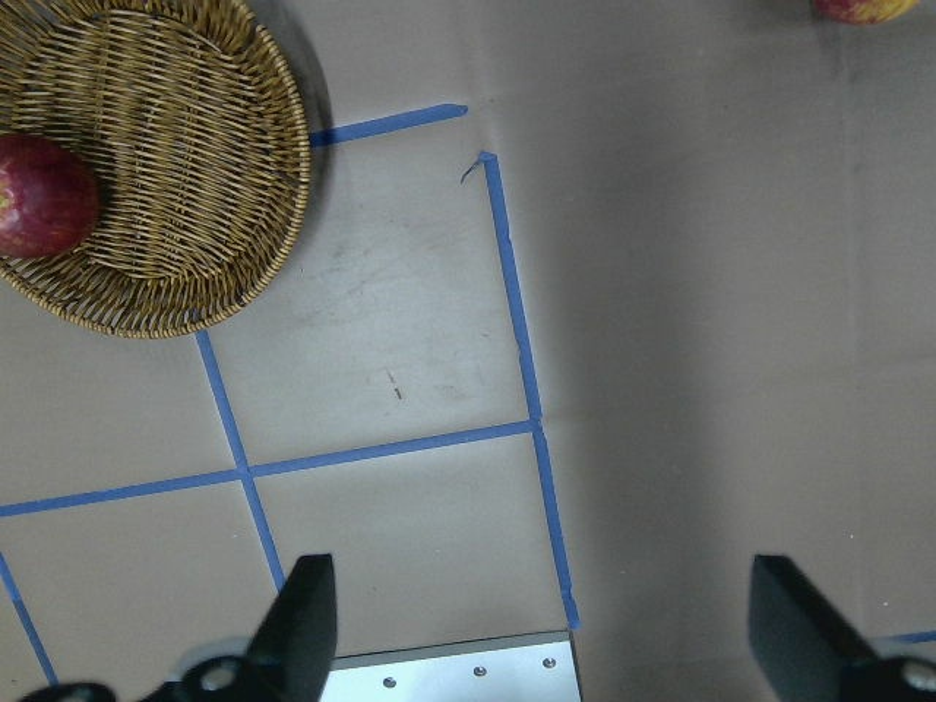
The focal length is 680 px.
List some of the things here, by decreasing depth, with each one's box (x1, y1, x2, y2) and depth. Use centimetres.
- silver metal plate: [322, 632, 581, 702], 58.1 cm
- brown wicker basket: [0, 0, 312, 338], 45.9 cm
- red apple: [0, 135, 99, 257], 41.8 cm

